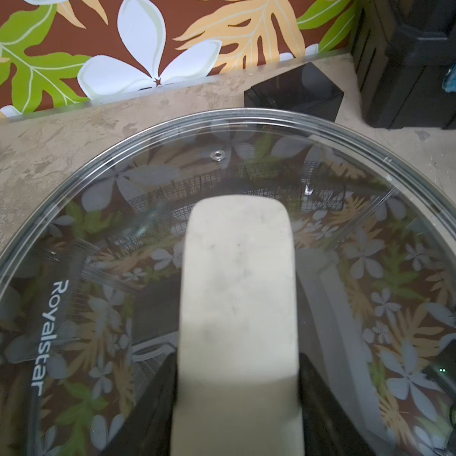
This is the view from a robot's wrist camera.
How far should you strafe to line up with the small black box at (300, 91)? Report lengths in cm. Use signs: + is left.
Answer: -7
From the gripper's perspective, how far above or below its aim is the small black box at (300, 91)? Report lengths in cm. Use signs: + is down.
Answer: -8
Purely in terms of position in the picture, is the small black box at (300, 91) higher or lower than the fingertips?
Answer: higher
